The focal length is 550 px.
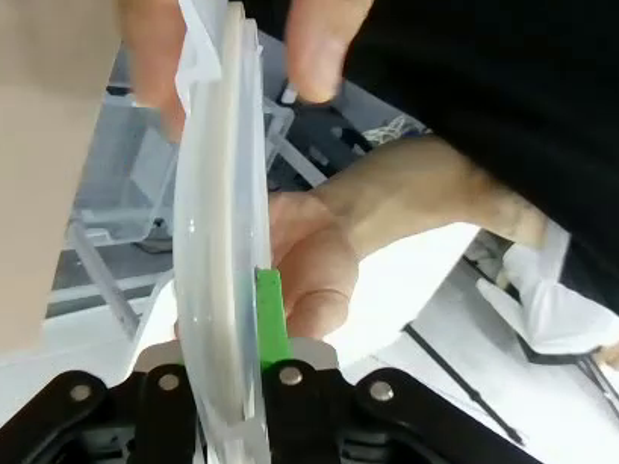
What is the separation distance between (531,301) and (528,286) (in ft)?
0.262

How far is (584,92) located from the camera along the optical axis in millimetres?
363

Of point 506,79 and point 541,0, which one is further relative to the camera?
point 506,79

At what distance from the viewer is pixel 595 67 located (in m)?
0.348

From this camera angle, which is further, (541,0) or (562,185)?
(562,185)

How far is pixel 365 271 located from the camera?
4.026 ft

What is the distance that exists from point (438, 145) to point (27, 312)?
1.595ft

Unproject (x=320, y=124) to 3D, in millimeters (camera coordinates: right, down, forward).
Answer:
(42, -396, 2016)

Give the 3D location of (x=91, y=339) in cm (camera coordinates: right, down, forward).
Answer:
(-80.0, 41.0, 191.6)

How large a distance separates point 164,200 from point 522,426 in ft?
6.494

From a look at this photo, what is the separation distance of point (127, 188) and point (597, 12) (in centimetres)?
164.1

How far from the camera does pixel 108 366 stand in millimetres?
1849

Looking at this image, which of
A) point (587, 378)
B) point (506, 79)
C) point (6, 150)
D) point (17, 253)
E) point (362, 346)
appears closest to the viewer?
point (506, 79)

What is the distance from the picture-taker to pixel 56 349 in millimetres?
1792

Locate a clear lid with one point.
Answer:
(217, 165)

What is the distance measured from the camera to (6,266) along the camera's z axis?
52.2 cm

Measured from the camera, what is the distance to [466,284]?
3266mm

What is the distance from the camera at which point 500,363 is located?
2.795 m
